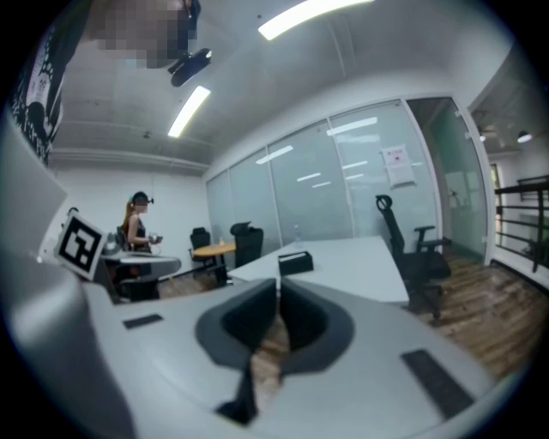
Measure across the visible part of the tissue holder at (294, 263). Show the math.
Real span ~ 19.1 cm
Edge pixels: (279, 266), (312, 260)
Apparent span = sqrt((312 - 279)**2 + (266 - 260)**2) = 34 px
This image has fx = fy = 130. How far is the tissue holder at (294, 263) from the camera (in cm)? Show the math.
Depth = focal length * real span / apparent span = 130 * 19.1 / 34 = 73.0 cm
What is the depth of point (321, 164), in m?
1.62
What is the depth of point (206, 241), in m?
3.08
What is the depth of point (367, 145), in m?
1.27
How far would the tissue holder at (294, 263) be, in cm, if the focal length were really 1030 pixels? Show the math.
Depth = focal length * real span / apparent span = 1030 * 19.1 / 34 = 578.6 cm
